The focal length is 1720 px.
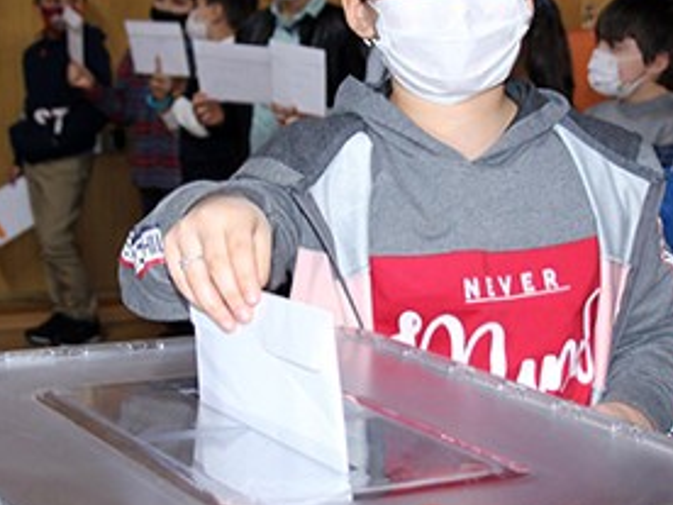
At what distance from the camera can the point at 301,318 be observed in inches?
44.4

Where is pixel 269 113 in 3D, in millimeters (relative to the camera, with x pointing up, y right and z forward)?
(422, -203, 5223)

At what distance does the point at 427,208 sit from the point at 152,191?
15.9ft

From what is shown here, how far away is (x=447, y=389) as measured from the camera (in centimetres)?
136

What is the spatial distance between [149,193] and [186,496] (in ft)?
18.0

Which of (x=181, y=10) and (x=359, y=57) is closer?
(x=359, y=57)

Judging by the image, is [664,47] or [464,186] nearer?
[464,186]

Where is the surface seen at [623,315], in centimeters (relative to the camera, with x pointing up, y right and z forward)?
(-6, 29, 173)

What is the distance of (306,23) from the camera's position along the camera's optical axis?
502 cm

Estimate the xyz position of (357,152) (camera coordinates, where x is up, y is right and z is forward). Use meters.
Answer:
(0.10, 0.02, 1.70)

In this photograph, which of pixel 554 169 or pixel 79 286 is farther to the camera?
pixel 79 286

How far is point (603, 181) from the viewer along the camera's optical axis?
1.74 m

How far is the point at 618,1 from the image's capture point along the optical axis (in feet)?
13.7

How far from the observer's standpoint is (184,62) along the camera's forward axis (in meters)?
5.81

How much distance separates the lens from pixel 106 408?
4.31 feet

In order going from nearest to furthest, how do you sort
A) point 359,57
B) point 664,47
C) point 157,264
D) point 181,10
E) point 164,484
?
point 164,484, point 157,264, point 664,47, point 359,57, point 181,10

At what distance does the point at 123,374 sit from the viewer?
4.85 ft

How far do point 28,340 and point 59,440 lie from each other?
5742 millimetres

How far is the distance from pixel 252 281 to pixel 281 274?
0.48m

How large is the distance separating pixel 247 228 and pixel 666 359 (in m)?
0.59

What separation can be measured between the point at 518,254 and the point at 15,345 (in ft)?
17.8

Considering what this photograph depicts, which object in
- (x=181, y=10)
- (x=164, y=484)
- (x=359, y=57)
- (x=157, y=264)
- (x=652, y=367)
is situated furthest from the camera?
(x=181, y=10)

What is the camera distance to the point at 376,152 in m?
1.71
